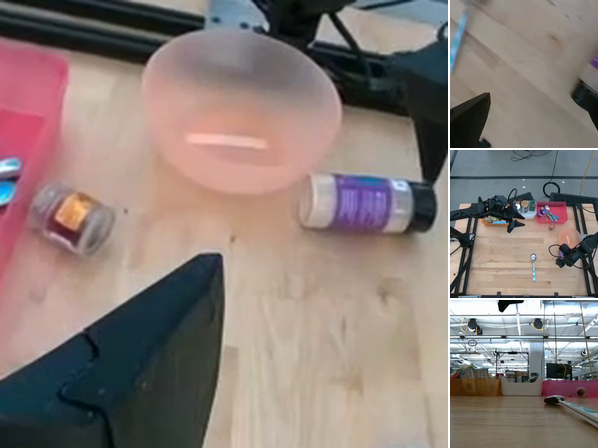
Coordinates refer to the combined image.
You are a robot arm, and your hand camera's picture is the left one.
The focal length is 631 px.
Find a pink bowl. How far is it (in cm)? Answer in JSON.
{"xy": [239, 107], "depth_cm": 59.9}
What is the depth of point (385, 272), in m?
0.53
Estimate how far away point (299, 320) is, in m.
0.48
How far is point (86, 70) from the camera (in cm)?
60.2
